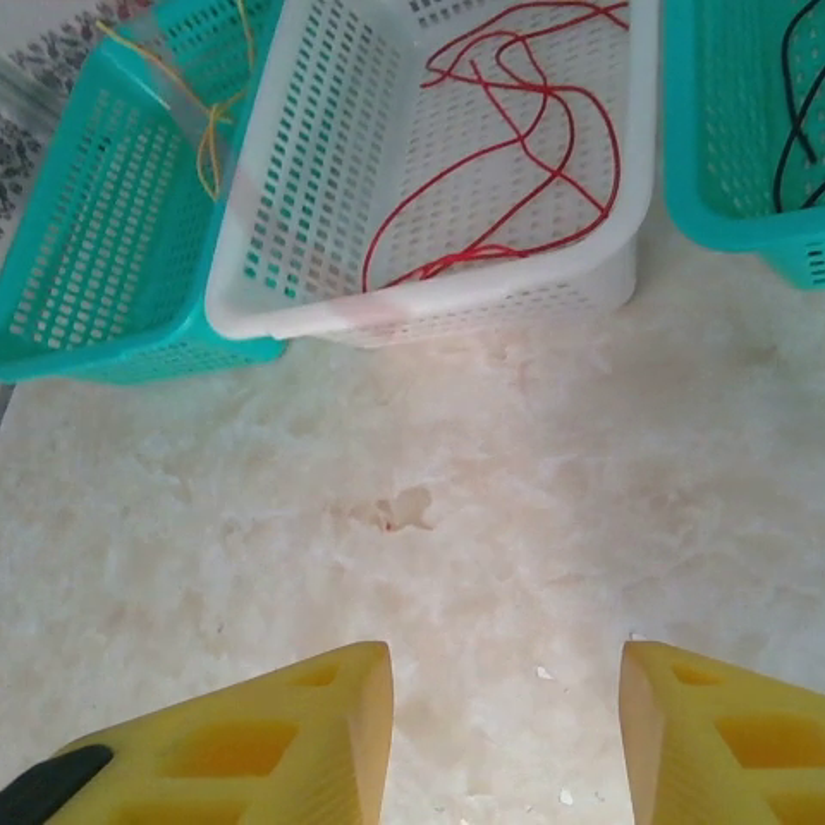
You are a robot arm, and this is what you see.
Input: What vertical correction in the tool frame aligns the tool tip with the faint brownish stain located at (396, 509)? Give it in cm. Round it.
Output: In the gripper's frame, the vertical correction needed to align with the faint brownish stain located at (396, 509) is 15 centimeters down.
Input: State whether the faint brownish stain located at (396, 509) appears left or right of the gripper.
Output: With the gripper as reference, the faint brownish stain located at (396, 509) sits to the left.
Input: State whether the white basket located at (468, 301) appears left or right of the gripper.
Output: With the gripper as reference, the white basket located at (468, 301) sits to the left.
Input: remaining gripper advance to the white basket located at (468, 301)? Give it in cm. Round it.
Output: Counting only the direction the gripper points, the white basket located at (468, 301) is ahead of the jaw tips by 23 centimeters.
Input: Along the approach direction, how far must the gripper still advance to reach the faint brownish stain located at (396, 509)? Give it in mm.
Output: Along where the gripper points, the separation between its tips and the faint brownish stain located at (396, 509) is 276 millimeters.
